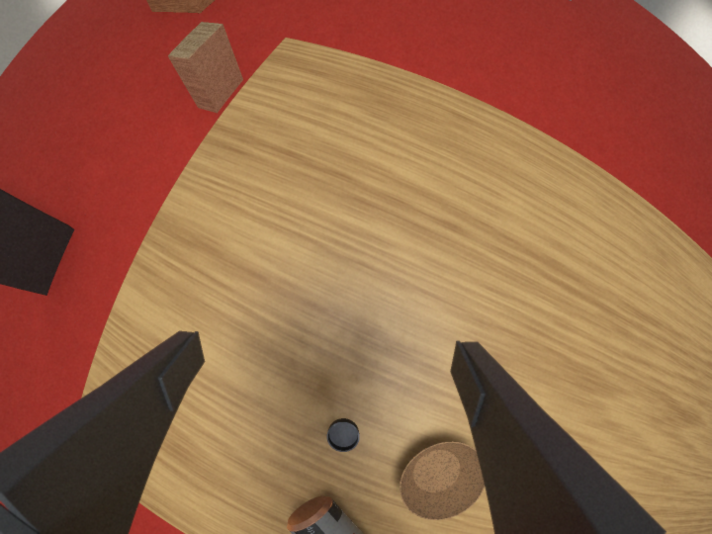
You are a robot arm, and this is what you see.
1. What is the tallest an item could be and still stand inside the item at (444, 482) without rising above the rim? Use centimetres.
3 centimetres
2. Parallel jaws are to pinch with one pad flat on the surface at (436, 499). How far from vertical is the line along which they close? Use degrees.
58 degrees
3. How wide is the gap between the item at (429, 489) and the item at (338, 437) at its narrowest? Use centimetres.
5 centimetres
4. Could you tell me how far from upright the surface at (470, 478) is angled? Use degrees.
31 degrees
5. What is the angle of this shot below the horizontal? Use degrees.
77 degrees
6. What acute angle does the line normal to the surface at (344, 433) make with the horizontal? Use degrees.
90 degrees
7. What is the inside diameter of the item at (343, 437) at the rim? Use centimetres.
3 centimetres
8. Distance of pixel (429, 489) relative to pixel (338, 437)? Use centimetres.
11 centimetres
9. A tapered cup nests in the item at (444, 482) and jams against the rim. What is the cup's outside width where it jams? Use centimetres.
8 centimetres
